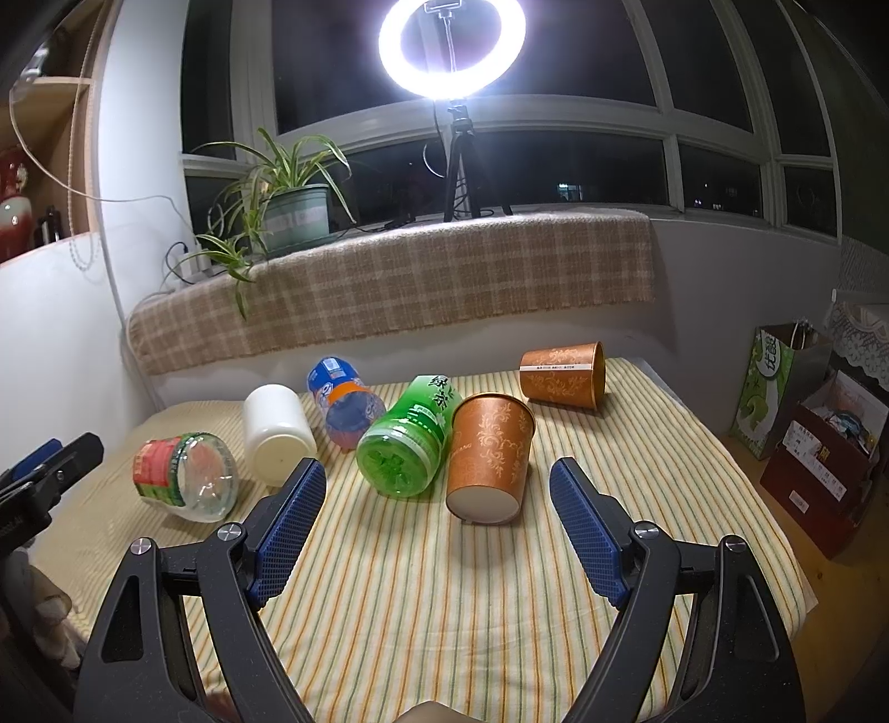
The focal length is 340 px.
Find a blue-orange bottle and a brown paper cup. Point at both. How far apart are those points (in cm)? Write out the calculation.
Blue-orange bottle: pixel (345, 401), depth: about 32.1 cm
Brown paper cup: pixel (489, 455), depth: about 22.6 cm
Gap in the image plane: about 12.7 cm
Depth gap = 32.1 - 22.6 = 9.5 cm
Straight-line distance = sqrt(gap in the image plane^2 + depth gap^2) = sqrt(12.7^2 + 9.5^2) = 15.9 cm
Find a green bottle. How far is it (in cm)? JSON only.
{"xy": [408, 445], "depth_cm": 24.9}
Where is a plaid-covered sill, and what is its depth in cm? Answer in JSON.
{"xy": [400, 290], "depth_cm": 44.4}
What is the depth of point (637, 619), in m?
0.044
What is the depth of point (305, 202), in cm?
51.5
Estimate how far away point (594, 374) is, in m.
0.306
